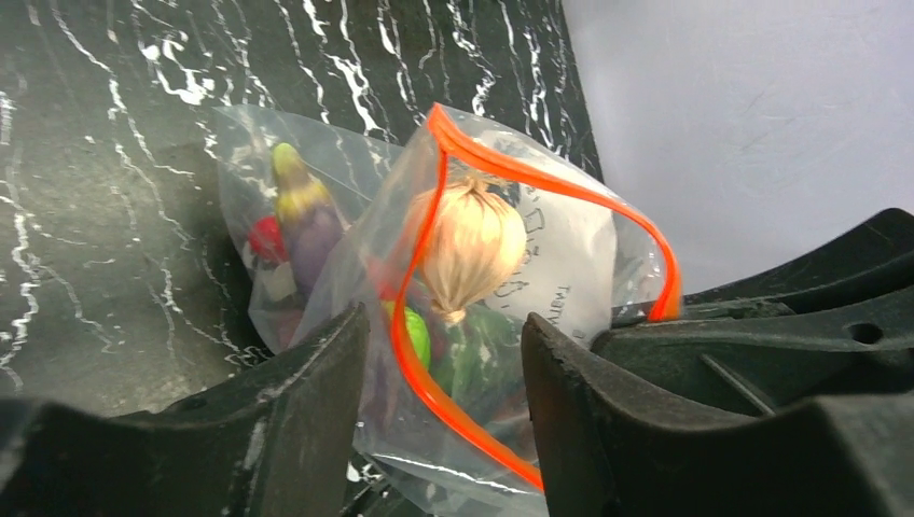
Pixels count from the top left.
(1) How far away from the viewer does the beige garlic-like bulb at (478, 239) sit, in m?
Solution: 0.151 meters
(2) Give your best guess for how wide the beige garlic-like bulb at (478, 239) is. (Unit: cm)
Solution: 3.8 centimeters
